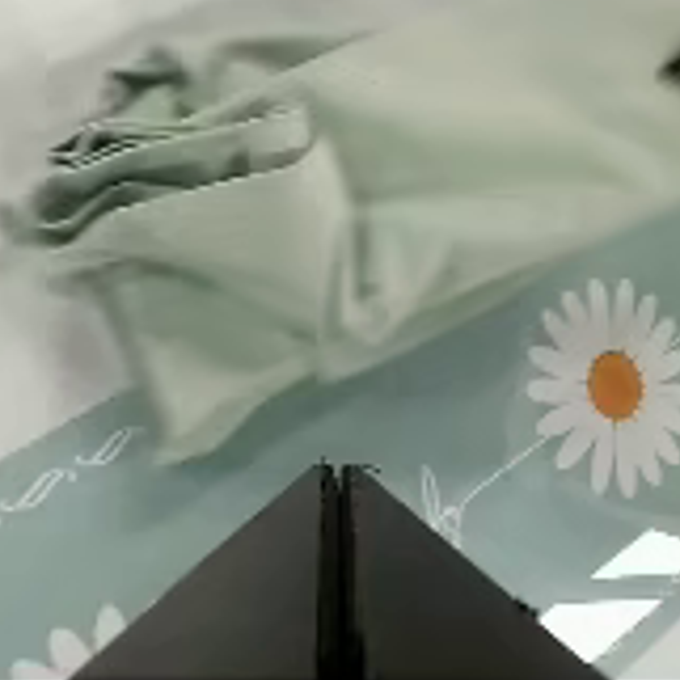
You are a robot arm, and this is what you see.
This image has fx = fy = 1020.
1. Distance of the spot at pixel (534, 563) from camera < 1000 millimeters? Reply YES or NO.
YES
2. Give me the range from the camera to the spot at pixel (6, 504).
Around 40.3 centimeters
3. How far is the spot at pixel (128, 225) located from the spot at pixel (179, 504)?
Around 12.0 centimeters
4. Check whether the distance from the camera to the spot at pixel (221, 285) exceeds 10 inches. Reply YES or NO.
YES
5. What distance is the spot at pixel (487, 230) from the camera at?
Around 51.1 centimeters
